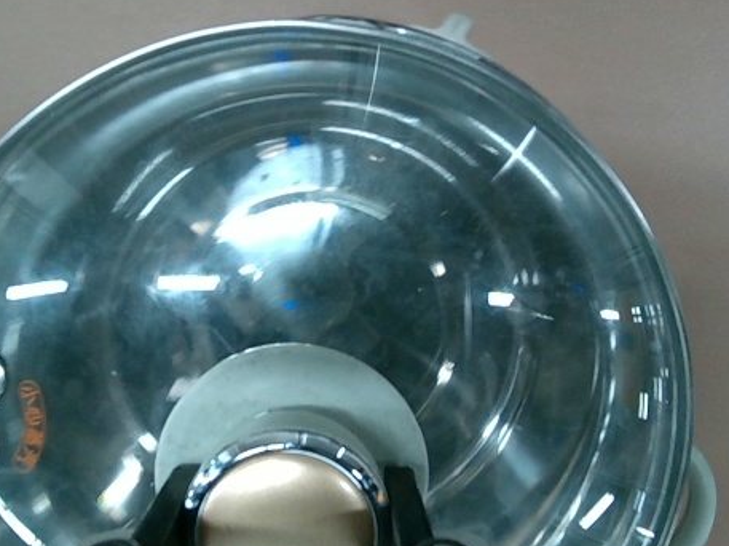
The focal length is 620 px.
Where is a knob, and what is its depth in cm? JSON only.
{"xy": [289, 534], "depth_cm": 13.2}
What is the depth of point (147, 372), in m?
0.210
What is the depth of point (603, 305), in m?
0.202
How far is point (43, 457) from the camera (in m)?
0.205
